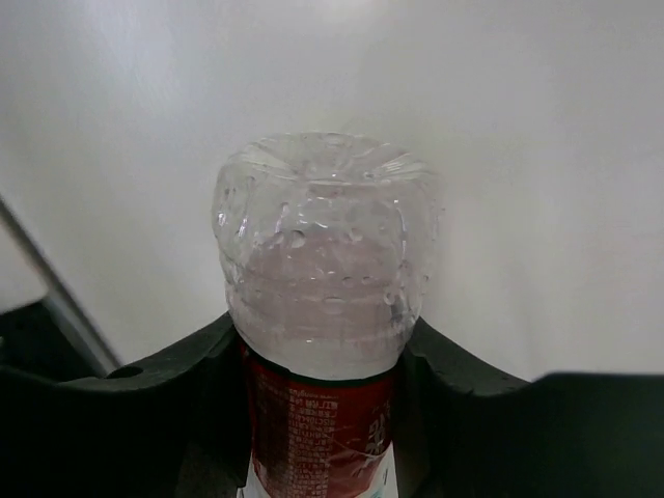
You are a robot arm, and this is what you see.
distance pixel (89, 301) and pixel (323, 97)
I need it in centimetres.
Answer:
I get 19.3 cm.
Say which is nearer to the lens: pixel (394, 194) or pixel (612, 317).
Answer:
Pixel (394, 194), I think.
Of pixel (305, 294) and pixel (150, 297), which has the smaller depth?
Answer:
Pixel (305, 294), by the look of it.
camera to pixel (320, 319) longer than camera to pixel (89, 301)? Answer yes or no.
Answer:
No.
